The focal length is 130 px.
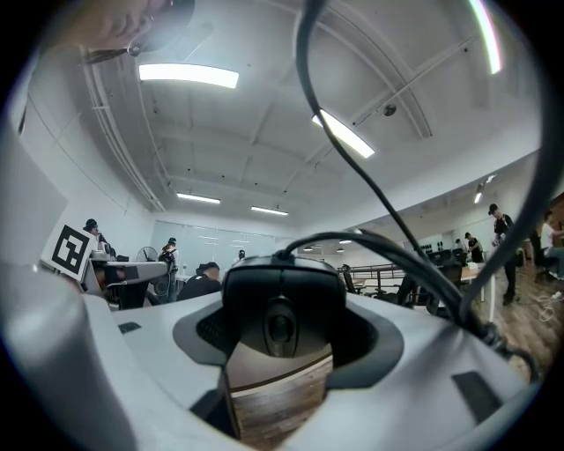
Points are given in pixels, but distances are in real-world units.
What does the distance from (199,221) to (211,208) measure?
653 mm

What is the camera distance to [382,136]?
218.9cm

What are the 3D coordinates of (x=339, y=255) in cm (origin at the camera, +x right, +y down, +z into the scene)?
(277.9, 147.8, 640.4)

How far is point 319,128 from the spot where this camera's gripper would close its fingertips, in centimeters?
316.5

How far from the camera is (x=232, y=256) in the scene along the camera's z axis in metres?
4.437

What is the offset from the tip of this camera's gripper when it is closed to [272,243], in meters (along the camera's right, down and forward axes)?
(-0.476, 0.618, 5.161)

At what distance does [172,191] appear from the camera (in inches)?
153.03

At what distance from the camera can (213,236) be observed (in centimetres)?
437.7

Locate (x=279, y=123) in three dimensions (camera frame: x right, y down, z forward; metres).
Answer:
(-0.102, -2.083, 2.299)

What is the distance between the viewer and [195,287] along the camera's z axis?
112.8 cm

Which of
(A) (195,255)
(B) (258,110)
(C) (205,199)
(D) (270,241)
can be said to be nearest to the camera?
(B) (258,110)

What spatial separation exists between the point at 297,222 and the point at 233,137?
4147 millimetres

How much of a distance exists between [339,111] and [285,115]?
1030 mm

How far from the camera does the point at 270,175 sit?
12.812ft

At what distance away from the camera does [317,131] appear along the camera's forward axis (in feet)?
8.025

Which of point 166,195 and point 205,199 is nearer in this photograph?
point 205,199

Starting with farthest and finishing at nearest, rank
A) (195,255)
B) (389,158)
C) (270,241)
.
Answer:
(270,241) → (195,255) → (389,158)

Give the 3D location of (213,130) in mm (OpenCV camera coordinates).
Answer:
(-1546, -2090, 2328)

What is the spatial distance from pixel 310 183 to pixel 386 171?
2.283 meters

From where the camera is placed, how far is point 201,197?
3.294 metres

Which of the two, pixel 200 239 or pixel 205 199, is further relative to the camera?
pixel 200 239

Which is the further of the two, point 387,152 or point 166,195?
point 166,195

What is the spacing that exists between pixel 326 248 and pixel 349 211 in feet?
11.789

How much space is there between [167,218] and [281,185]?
165.46 inches

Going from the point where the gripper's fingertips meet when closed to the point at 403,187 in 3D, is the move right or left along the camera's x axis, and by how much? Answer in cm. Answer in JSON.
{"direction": "right", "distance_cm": 249.4}

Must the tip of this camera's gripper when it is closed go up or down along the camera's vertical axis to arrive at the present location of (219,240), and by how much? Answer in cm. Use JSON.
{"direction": "down", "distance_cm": 44.7}

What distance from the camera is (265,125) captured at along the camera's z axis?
91.54 inches
